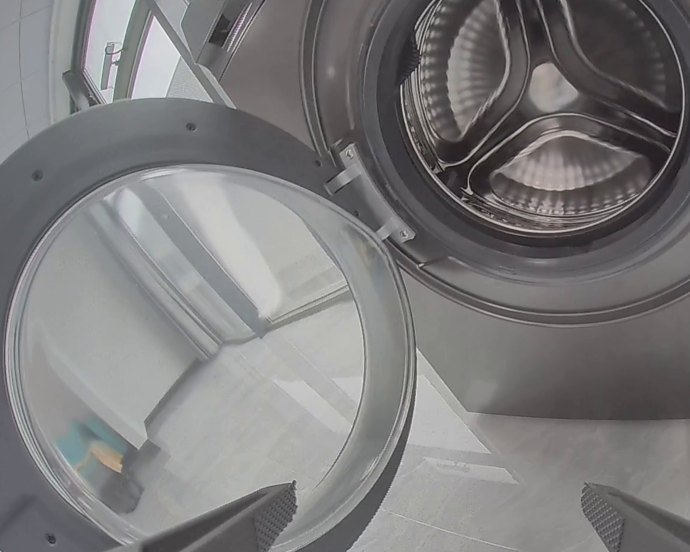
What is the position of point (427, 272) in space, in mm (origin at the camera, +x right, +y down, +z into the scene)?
(106, -6, 395)

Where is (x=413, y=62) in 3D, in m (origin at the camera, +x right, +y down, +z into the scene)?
(0.060, -0.232, 0.302)

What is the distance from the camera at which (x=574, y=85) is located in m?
0.358

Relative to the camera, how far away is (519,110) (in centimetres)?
44.0

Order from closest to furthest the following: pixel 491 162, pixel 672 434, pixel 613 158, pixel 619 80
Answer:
pixel 672 434
pixel 619 80
pixel 613 158
pixel 491 162

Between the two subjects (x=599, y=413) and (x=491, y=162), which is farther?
(x=491, y=162)

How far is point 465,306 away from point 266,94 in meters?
0.362

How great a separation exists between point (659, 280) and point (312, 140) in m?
0.405

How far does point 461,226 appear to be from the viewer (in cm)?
34.8

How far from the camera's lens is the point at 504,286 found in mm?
331

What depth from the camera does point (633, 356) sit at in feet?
0.829

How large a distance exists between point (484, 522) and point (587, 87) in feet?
2.315

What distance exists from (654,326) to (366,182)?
1.196 ft

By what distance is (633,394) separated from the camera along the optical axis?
0.906 ft

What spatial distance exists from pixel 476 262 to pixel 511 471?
364mm

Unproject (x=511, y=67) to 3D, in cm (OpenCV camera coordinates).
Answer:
(23.7, -34.7, 40.6)

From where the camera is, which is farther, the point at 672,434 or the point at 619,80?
the point at 619,80

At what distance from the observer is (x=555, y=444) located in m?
0.375

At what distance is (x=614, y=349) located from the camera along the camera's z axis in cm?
26.7

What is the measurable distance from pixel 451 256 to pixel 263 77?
31.1cm

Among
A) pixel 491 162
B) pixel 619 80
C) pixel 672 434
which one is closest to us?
pixel 672 434

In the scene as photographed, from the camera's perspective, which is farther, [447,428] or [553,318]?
[447,428]

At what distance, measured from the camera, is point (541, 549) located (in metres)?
0.259
